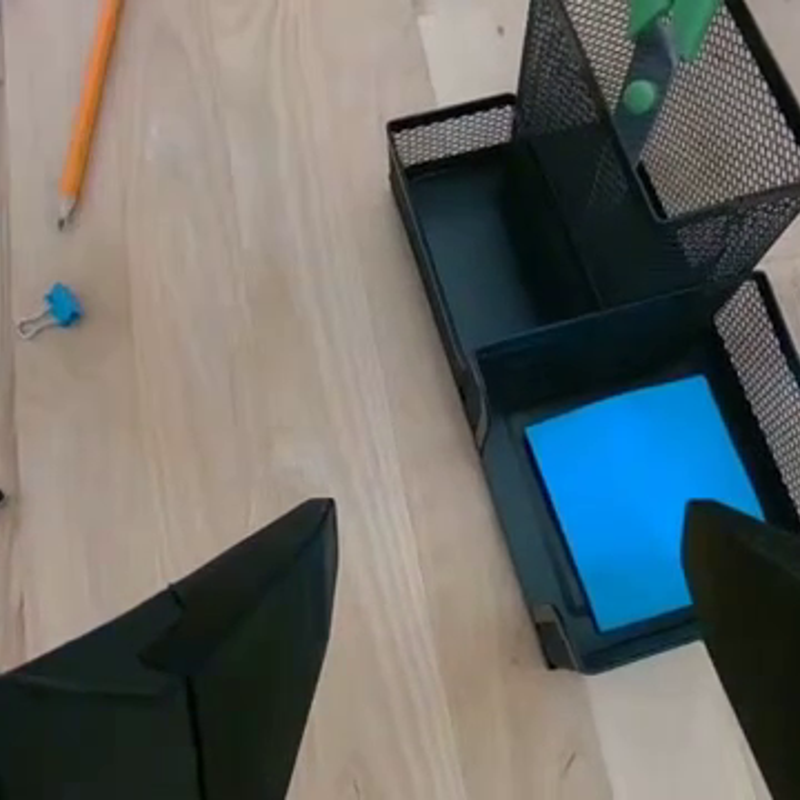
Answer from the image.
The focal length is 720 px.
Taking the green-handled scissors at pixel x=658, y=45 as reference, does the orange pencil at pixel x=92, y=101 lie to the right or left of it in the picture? left
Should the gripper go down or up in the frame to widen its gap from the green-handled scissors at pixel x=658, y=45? down
